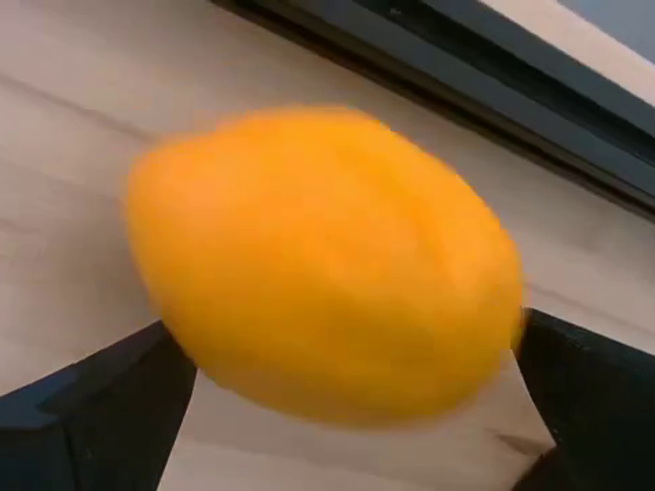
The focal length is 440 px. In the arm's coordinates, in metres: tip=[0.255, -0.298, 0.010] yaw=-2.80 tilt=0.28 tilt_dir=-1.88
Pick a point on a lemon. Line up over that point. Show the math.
Lemon: pixel (325, 266)
Going straight down, the gripper lands at: (363, 323)
Error right in the picture ≈ -0.014 m
Error up in the picture ≈ 0.019 m
Picture right, in the arm's axes = (cos(yaw), sin(yaw)) = (cos(-2.80), sin(-2.80)) = (-0.942, -0.335)
Picture up, in the arm's axes = (-sin(yaw), cos(yaw)) = (0.335, -0.942)
Move = error right × picture right + error up × picture up = -0.014 × (-0.942, -0.335) + 0.019 × (0.335, -0.942) = (0.020, -0.013) m
Target = tip + move = (0.255, -0.298) + (0.020, -0.013) = (0.275, -0.311) m
Distance to move = √(0.020² + (-0.013)²) = 0.024 m
Lined up before the move (within 0.02 m)? 0.024 ≥ 0.02, so no
